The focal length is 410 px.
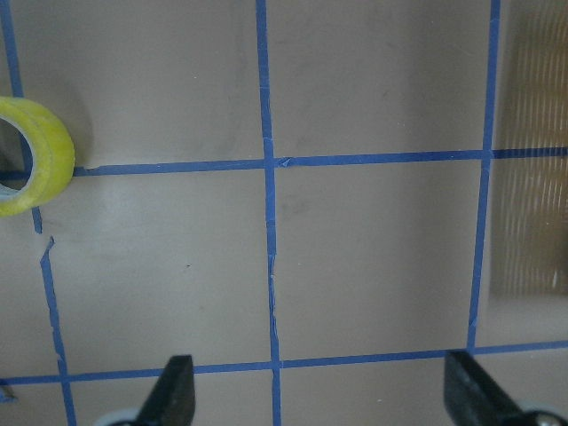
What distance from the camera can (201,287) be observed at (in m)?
0.457

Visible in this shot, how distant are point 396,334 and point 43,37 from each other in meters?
0.487

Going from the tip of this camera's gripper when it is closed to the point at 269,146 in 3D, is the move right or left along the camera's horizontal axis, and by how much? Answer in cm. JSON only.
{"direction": "left", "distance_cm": 3.2}

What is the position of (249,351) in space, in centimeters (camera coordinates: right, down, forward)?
(-4.6, 16.4, 47.9)

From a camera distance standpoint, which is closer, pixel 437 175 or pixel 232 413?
pixel 437 175

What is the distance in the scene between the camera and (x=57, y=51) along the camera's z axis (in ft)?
1.289

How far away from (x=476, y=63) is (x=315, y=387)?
16.00 inches

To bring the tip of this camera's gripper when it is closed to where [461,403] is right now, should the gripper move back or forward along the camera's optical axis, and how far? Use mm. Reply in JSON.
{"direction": "back", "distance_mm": 28}

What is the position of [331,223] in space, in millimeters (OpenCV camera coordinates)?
(46, 14, 450)

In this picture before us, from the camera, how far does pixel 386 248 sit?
0.461m

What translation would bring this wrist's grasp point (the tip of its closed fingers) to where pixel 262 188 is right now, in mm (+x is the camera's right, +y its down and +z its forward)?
(-40, -83, 277)

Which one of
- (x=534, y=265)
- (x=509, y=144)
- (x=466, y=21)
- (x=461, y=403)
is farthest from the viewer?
(x=534, y=265)

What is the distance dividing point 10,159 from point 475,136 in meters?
0.483

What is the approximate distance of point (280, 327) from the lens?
47.5 cm

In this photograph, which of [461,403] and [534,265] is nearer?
[461,403]

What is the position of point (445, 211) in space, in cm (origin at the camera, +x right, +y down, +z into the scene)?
(17.4, 0.2, 45.6)

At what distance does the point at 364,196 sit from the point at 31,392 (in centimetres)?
44.4

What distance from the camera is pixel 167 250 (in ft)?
1.459

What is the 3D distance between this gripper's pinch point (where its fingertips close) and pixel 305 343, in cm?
33.6

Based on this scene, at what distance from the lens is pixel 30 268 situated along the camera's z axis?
44.0 cm

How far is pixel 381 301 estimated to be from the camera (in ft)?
1.561

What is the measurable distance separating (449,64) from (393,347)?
0.324 meters

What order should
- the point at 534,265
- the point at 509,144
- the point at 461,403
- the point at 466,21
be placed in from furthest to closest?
1. the point at 534,265
2. the point at 509,144
3. the point at 466,21
4. the point at 461,403

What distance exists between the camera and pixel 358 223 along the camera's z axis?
1.484 feet

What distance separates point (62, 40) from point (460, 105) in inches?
15.82

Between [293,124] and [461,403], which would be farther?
[293,124]

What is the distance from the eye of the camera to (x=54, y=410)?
0.480 meters
